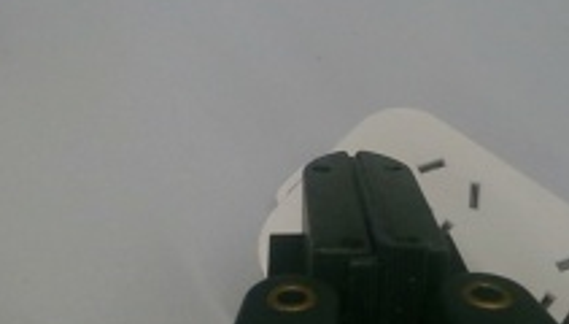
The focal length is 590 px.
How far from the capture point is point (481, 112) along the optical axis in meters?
0.200

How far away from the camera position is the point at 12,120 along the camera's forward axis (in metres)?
0.208

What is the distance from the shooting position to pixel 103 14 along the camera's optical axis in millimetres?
231

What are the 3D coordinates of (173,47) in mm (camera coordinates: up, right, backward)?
(43, -41, -221)

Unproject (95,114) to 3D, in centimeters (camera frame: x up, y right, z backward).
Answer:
(1.7, -6.7, -20.7)

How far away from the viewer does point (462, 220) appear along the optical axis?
14.7cm

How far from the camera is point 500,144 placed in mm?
193

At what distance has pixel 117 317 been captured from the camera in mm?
171

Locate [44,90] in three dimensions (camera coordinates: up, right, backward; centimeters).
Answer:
(2.6, -8.8, -21.4)

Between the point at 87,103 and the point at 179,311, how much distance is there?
8.5 cm

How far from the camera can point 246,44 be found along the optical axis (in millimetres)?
220

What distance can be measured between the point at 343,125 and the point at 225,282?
66mm

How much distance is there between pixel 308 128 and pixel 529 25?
0.308 feet

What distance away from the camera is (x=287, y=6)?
0.228 m

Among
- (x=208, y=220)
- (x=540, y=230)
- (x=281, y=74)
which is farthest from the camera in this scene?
(x=281, y=74)

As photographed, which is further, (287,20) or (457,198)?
(287,20)

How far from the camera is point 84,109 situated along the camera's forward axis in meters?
0.208

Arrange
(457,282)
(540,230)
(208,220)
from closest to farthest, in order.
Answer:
1. (457,282)
2. (540,230)
3. (208,220)

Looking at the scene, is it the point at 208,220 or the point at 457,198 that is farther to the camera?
the point at 208,220

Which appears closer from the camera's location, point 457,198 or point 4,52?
point 457,198

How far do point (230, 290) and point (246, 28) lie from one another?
0.335 ft

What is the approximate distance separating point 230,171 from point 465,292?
0.426ft

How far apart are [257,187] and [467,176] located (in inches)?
2.66
